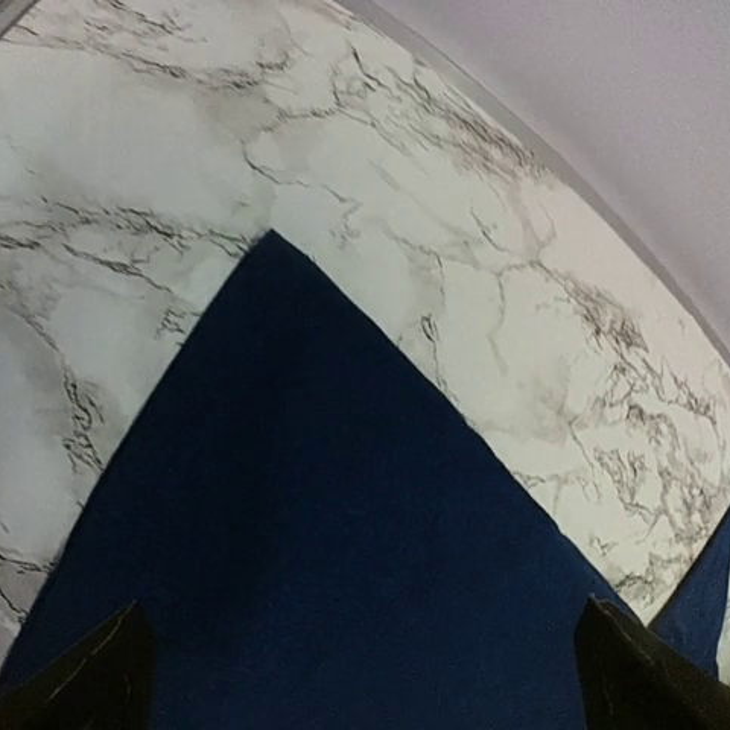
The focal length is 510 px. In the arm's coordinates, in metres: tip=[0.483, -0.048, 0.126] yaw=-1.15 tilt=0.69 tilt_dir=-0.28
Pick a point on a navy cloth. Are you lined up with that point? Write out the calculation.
Navy cloth: at (332, 555)
Spot straight below the gripper: (230, 530)
Error right in the picture ~ 0.045 m
Error up in the picture ~ -0.016 m
Picture right, in the arm's axes = (cos(yaw), sin(yaw)) = (cos(-1.15), sin(-1.15)) = (0.408, -0.913)
Picture up, in the arm's axes = (-sin(yaw), cos(yaw)) = (0.913, 0.408)
Move = error right * picture right + error up * picture up = 0.045 * (0.408, -0.913) + (-0.016) * (0.913, 0.408) = (0.004, -0.048) m
Target = tip + move = (0.483, -0.048) + (0.004, -0.048) = (0.487, -0.096) m
Distance to move = sqrt(0.004**2 + (-0.048)**2) = 0.048 m
Lined up (within 0.02 m)? 0.048 >= 0.02, so no
